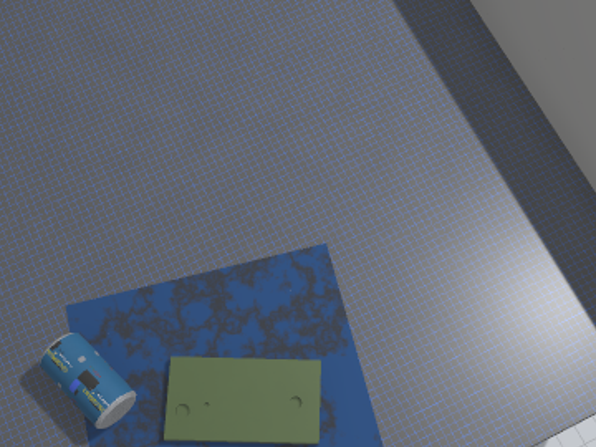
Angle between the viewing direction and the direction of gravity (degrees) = 23
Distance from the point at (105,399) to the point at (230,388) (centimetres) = 16
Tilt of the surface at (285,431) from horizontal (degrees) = 0
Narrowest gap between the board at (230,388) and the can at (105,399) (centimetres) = 4
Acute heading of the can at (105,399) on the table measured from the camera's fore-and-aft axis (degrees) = 42
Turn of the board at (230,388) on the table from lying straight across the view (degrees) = 2
